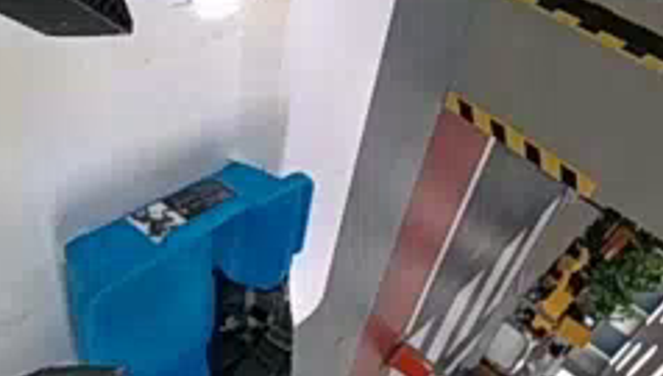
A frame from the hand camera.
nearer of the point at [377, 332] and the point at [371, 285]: The point at [371, 285]
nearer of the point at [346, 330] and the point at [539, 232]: The point at [346, 330]
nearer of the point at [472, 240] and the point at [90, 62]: The point at [90, 62]
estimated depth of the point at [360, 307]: 3.79 m
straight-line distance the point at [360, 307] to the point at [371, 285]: 0.19 m
